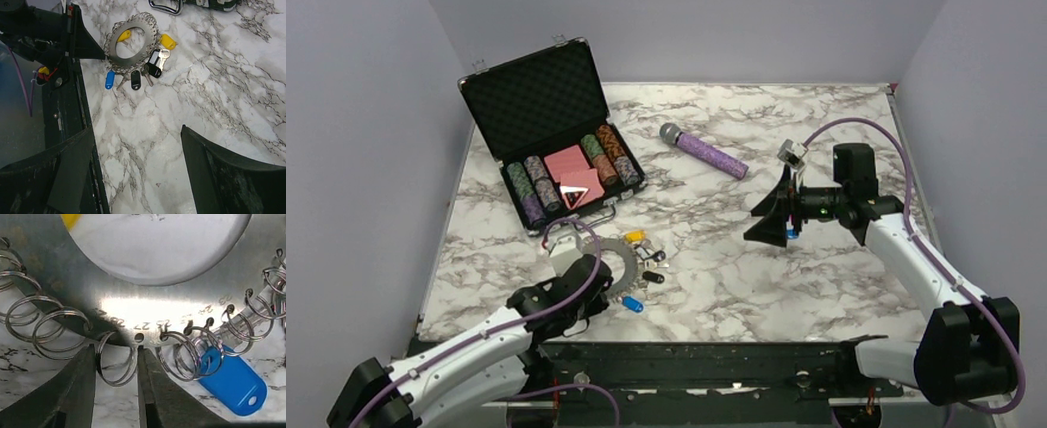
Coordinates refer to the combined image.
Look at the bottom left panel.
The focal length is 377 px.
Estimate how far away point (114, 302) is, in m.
0.15
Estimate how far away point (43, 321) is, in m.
0.14
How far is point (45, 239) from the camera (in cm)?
13.5
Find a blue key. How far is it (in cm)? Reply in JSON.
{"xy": [235, 380], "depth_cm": 18.1}
